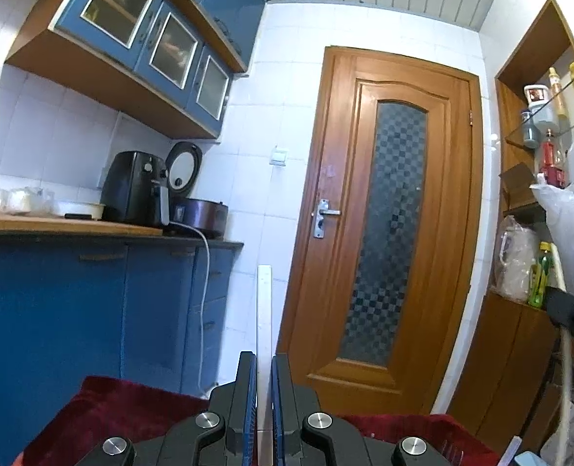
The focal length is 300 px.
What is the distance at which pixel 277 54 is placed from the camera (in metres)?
1.516

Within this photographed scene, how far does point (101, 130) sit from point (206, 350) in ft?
3.645

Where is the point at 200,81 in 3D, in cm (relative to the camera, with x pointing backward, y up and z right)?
(-123.3, 71.7, -38.1)

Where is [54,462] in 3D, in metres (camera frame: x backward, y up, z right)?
(-0.152, -0.201, -0.214)

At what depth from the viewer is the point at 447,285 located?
1.262 m

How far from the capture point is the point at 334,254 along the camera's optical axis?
1.364 meters

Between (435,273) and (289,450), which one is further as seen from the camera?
(435,273)

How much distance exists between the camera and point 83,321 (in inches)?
22.22

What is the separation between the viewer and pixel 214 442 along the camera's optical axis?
64 millimetres

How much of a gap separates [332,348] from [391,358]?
11.58 inches

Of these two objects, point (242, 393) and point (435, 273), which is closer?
point (242, 393)

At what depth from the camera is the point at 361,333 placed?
4.346ft

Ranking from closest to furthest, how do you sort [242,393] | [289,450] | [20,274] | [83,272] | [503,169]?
1. [289,450]
2. [242,393]
3. [20,274]
4. [83,272]
5. [503,169]

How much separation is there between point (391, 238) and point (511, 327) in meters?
0.676

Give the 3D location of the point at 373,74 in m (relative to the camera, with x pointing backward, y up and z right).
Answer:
(-1.385, 0.845, 0.456)

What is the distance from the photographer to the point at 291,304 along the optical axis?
1.386m

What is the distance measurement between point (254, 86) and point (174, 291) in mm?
1182

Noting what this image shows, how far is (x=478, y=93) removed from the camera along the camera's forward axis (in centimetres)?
127.4

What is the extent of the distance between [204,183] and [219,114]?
1.263 ft

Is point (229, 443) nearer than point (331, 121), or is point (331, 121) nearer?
point (229, 443)

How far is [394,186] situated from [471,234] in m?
0.436

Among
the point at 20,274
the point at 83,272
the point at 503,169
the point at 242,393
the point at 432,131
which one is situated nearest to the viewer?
the point at 242,393

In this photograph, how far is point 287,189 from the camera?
4.780 feet
